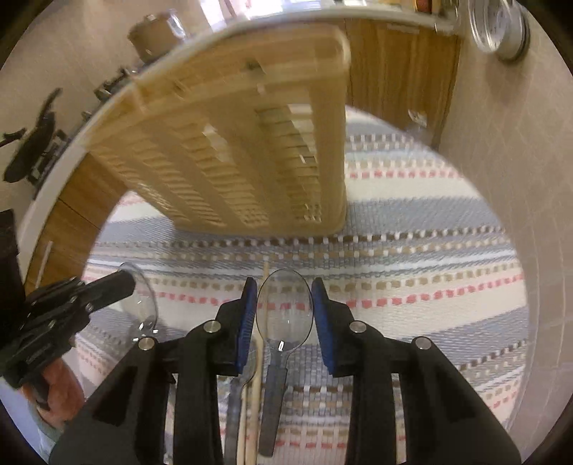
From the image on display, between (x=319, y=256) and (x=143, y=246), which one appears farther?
(x=143, y=246)

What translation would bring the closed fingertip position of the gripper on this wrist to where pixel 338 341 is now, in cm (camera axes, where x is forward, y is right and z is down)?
(-5.6, 1.8, 0.4)

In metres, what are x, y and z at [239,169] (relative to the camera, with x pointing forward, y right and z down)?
(0.120, -0.026, -0.036)

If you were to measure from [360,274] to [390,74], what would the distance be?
105.2cm

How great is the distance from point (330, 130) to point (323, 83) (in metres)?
0.03

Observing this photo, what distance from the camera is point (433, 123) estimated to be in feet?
2.86

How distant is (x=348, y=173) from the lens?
8.40 inches

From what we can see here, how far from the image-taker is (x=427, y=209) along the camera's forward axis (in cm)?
17.9

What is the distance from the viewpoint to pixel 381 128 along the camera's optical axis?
0.23 metres

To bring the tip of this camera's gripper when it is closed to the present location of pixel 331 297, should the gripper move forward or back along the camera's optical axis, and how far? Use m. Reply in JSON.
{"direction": "forward", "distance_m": 0.037}

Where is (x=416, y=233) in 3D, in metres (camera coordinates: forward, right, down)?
(0.173, 0.116, 0.001)

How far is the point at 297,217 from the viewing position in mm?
165

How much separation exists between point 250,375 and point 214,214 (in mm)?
136

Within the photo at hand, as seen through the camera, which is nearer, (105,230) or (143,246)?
(143,246)

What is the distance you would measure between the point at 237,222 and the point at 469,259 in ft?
0.70

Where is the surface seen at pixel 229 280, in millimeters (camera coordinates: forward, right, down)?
(189, -50, 42)

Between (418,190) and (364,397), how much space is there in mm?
202

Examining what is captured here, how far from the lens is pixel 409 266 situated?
16.3cm

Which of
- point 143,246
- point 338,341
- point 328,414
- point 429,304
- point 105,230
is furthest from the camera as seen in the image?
point 105,230

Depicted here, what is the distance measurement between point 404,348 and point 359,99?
3.907 feet

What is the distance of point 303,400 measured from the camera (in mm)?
134

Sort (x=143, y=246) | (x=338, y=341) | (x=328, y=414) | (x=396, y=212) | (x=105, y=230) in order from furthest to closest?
(x=105, y=230), (x=143, y=246), (x=396, y=212), (x=328, y=414), (x=338, y=341)

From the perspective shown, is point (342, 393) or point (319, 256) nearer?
point (342, 393)

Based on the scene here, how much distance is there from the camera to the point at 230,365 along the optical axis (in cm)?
6.2

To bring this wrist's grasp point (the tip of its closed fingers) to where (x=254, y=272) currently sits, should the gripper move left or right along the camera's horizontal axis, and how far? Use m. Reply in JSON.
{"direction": "left", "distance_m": 0.029}

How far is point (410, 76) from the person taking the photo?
706mm

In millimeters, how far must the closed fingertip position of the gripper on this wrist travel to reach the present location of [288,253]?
63
